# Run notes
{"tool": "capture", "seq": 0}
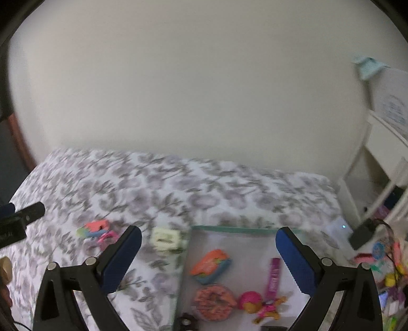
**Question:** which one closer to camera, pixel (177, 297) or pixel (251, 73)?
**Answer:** pixel (177, 297)

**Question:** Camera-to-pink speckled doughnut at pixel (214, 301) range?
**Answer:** 18.3 centimetres

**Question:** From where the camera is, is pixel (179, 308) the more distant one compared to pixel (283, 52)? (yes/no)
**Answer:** no

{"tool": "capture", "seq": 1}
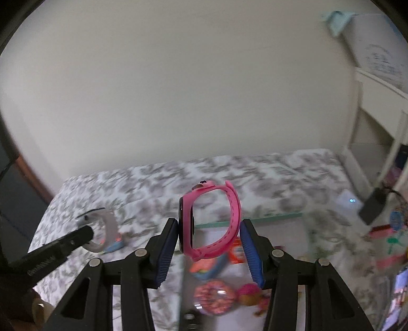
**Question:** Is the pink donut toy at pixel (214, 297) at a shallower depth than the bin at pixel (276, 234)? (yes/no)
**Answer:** yes

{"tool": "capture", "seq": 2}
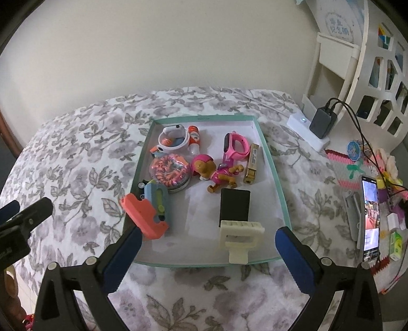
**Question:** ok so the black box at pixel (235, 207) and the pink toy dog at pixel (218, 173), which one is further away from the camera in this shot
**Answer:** the pink toy dog

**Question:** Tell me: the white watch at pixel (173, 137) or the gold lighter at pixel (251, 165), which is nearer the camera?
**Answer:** the gold lighter

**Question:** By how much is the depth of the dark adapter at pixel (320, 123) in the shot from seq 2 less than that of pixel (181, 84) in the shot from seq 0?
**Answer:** 11.5 centimetres

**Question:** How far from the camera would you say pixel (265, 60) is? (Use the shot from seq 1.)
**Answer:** 31.7 centimetres

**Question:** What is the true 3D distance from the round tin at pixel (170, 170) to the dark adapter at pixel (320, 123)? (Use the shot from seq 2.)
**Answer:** 33.2 centimetres

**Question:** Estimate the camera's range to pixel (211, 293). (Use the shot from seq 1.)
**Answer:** 20.1 centimetres

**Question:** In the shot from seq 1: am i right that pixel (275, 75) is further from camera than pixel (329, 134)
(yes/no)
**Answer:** no

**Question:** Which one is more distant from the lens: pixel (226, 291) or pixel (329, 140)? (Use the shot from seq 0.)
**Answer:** pixel (329, 140)

